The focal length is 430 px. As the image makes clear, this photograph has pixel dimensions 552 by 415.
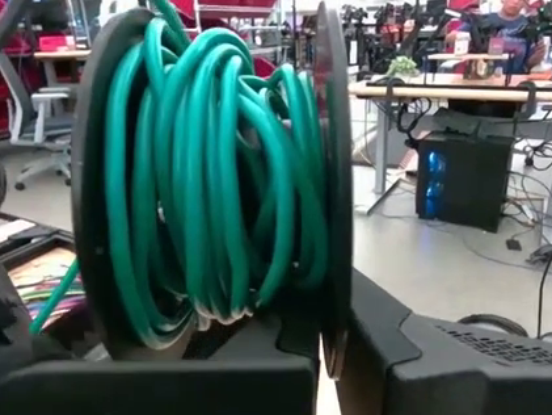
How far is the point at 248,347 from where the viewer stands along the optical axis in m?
0.062

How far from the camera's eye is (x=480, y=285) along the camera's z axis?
6.078ft

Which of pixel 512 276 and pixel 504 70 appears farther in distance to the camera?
pixel 504 70

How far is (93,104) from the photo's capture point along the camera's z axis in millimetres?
83

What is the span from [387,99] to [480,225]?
884 mm

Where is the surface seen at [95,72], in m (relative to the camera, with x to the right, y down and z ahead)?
(-0.036, -0.027, 0.084)

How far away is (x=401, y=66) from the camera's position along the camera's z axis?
2.271 meters

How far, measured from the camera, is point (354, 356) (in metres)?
0.075

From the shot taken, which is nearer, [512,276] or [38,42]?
[512,276]

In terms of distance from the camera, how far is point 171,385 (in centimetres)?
3.5

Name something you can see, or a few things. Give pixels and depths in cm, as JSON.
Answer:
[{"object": "black spool", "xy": [327, 184], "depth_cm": 8.5}]

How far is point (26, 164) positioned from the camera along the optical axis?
3607mm

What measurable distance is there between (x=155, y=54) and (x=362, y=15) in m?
5.388

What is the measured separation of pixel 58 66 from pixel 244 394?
4.152 m

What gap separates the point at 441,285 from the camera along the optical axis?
6.131 ft

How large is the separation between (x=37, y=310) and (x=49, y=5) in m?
4.038

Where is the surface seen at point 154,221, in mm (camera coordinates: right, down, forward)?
(-25, 3, 89)

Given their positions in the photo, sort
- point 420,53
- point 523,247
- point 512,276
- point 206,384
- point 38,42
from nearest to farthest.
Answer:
point 206,384 < point 512,276 < point 523,247 < point 420,53 < point 38,42
